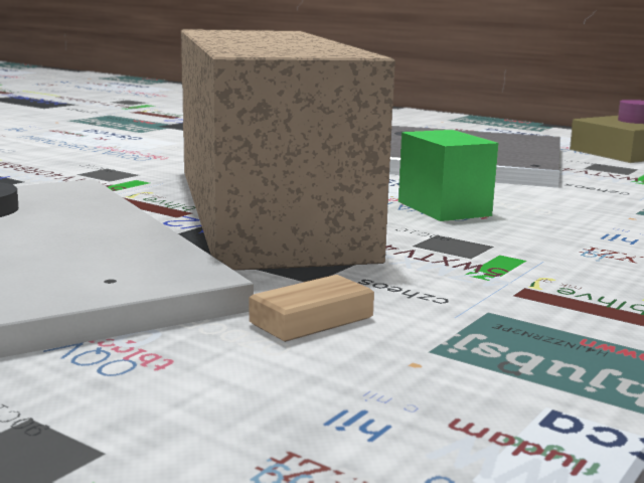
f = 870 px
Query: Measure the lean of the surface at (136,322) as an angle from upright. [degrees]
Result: 0°
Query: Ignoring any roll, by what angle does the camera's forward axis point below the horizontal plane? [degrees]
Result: 17°
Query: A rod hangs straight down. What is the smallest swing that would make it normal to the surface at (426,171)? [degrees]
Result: 90°
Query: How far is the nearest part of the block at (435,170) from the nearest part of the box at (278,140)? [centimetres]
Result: 3.5 cm
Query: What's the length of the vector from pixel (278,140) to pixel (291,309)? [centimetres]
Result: 7.9 cm
